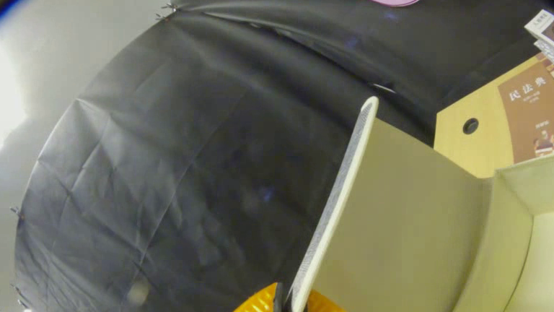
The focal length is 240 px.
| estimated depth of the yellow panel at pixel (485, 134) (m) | 0.426 |
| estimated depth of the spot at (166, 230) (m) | 0.611 |
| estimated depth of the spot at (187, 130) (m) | 0.737 |
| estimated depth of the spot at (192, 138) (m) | 0.728 |
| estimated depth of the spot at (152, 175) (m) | 0.670 |
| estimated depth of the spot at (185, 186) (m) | 0.668 |
